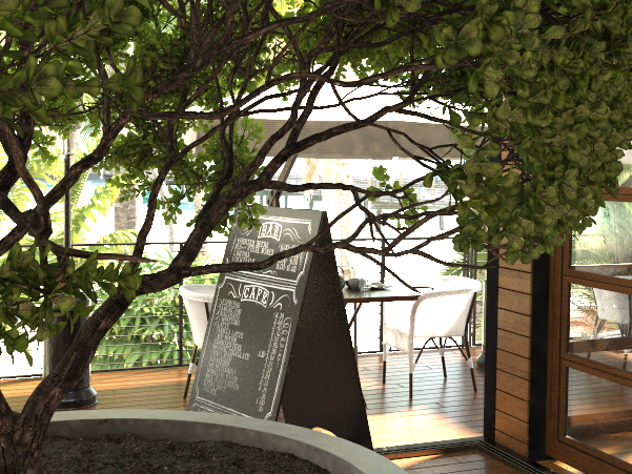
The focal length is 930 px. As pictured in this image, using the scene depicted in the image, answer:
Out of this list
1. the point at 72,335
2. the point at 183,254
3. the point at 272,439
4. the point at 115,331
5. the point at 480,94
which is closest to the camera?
the point at 480,94

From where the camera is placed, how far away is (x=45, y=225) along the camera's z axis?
1.11m

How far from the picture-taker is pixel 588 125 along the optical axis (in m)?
1.11

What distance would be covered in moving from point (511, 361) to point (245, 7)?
3195mm

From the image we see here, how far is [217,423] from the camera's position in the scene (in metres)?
2.78

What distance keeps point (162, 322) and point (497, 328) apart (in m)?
7.20

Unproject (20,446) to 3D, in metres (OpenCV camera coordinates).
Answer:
(-0.61, 0.43, 1.93)

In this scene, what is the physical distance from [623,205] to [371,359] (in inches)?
140

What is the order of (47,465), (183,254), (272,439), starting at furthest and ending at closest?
1. (272,439)
2. (47,465)
3. (183,254)

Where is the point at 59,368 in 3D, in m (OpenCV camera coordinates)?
(-0.52, 0.27, 1.92)

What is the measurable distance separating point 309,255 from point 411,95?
241cm

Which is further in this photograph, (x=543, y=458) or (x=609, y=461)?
(x=543, y=458)

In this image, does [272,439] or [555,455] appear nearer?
[272,439]

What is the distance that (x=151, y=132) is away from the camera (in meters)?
3.07

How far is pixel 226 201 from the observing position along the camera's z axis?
2036 millimetres

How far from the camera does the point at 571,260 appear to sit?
195 inches

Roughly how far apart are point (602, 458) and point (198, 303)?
2610 millimetres

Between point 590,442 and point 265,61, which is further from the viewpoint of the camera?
point 590,442

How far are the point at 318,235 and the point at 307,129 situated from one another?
3.24 metres

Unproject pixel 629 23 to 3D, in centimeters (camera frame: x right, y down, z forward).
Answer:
(36, -24, 106)

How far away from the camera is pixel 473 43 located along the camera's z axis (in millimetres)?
890

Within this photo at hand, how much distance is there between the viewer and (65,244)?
617 centimetres

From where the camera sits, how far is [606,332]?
4720mm
